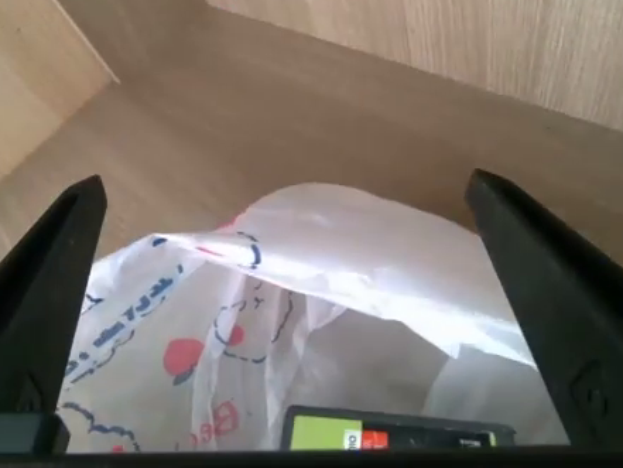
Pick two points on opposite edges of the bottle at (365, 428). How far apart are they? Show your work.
True size ≈ 9.6 cm
Edge pixels: (283, 428), (510, 428)
Size in the image = 510 - 283 = 227 px
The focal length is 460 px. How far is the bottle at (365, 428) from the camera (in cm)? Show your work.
Depth = focal length × true size / size in the image = 460 × 9.6 / 227 = 19.5 cm
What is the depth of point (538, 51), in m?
0.280
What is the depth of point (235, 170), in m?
0.380
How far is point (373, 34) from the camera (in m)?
0.378
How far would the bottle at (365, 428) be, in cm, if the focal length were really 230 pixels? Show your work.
Depth = focal length × true size / size in the image = 230 × 9.6 / 227 = 9.7 cm
